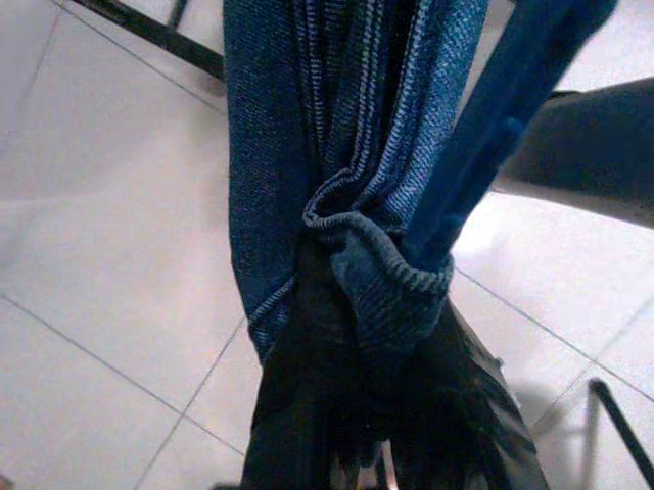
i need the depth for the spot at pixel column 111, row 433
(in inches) 36.6 inches
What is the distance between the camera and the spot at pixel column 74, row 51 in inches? 28.2 inches
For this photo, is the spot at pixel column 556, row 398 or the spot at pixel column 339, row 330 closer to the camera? The spot at pixel column 339, row 330
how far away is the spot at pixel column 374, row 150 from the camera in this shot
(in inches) 3.0 inches
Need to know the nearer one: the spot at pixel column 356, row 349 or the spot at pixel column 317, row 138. The spot at pixel column 356, row 349
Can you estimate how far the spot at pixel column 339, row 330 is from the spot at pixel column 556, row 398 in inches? 35.7 inches
